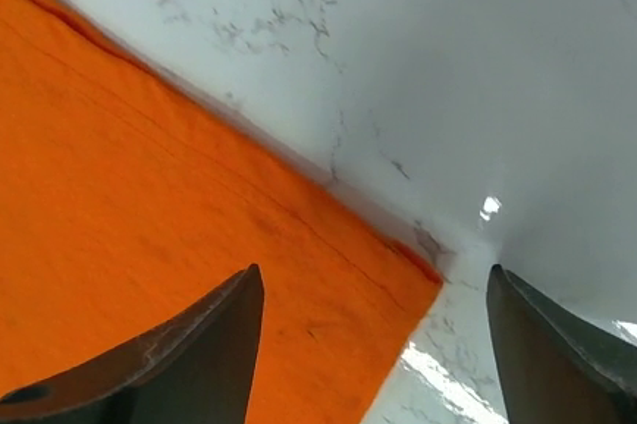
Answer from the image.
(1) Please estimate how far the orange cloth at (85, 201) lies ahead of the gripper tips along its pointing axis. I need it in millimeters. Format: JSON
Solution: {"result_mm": 56}
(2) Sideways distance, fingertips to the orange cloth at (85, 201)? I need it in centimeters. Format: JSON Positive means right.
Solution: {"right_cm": -10.6}
